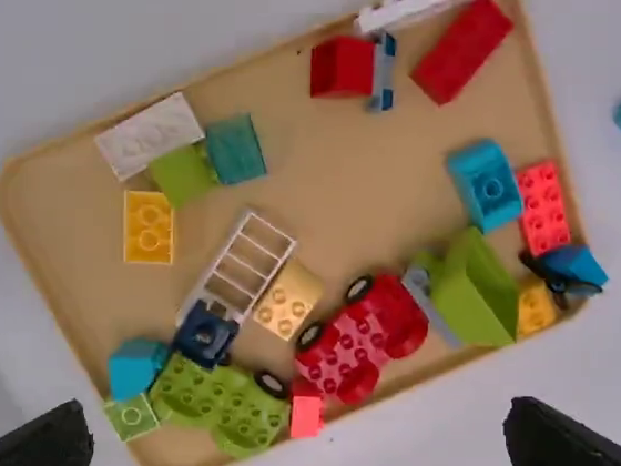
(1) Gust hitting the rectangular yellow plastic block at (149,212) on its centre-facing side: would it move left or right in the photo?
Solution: left
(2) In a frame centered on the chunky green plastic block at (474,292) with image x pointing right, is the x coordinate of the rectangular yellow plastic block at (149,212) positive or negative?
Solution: negative
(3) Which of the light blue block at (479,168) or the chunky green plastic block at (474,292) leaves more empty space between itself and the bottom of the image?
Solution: the light blue block
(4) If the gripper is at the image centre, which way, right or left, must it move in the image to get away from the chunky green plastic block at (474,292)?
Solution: left
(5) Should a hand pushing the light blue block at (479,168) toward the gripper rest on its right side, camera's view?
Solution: yes
